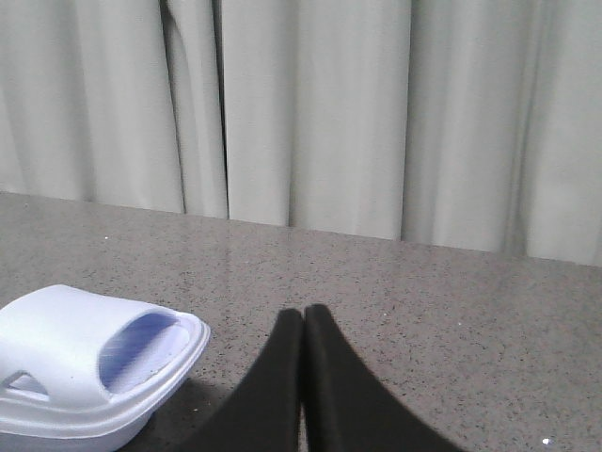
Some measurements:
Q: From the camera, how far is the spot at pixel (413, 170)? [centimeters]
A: 64.1 centimeters
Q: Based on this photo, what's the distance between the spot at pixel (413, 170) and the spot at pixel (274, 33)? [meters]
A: 0.263 meters
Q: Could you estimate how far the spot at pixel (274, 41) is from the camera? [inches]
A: 24.2 inches
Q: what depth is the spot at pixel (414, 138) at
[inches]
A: 24.7 inches
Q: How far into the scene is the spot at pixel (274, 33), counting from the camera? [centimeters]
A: 61.1 centimeters
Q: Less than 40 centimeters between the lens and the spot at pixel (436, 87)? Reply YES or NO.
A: NO
